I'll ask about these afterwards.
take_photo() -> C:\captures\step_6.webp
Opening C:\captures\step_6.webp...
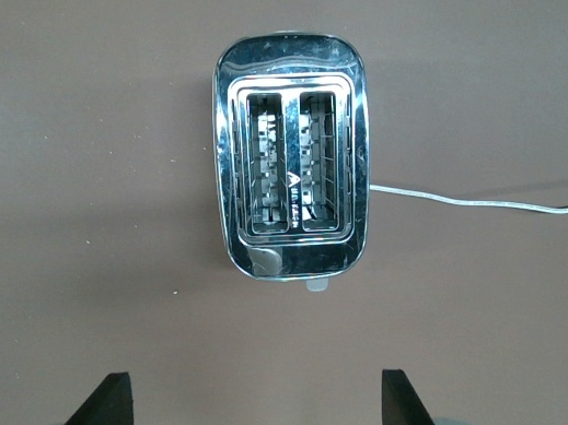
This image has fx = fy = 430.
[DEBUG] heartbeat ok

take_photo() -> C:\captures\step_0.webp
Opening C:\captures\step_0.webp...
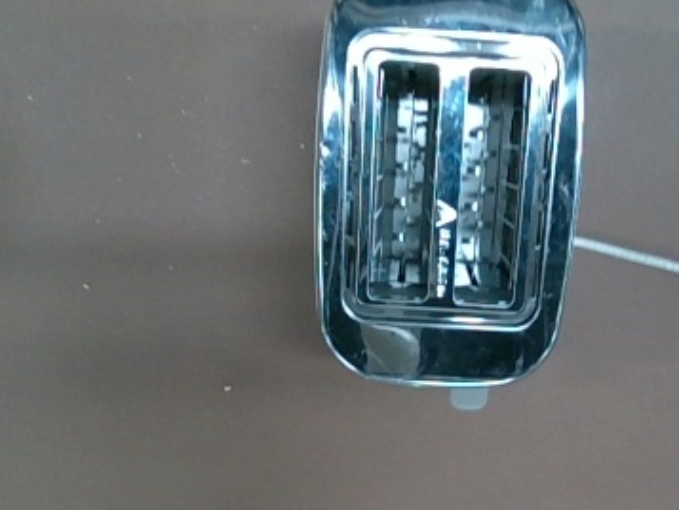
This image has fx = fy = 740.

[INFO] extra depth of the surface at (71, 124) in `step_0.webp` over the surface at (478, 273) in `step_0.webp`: 11cm.
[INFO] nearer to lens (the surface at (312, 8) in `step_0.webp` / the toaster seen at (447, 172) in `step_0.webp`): The toaster seen at (447, 172) in `step_0.webp`.
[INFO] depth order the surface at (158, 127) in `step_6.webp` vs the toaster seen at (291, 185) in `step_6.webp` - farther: The surface at (158, 127) in `step_6.webp`.
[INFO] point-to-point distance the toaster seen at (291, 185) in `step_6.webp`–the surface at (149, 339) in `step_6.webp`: 37cm.
